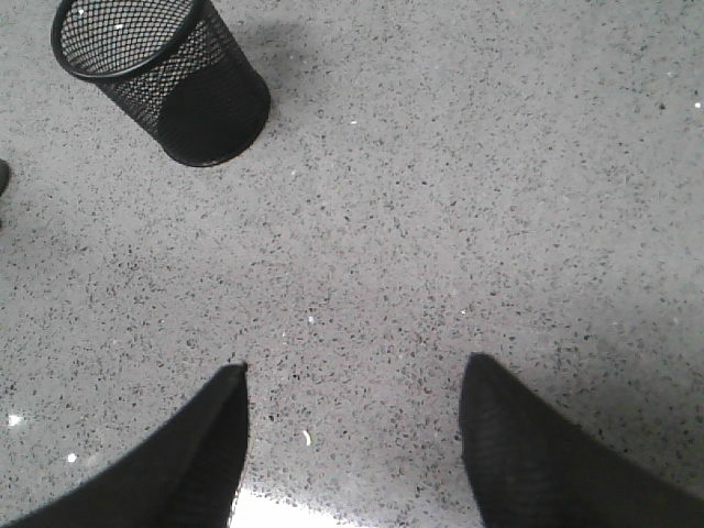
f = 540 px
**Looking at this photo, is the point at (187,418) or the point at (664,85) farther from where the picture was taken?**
The point at (664,85)

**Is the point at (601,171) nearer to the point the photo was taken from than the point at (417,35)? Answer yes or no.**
Yes

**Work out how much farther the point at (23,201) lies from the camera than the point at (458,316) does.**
10.4 centimetres

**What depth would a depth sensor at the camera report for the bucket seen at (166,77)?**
28.5 centimetres

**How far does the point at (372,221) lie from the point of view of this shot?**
31.5 centimetres

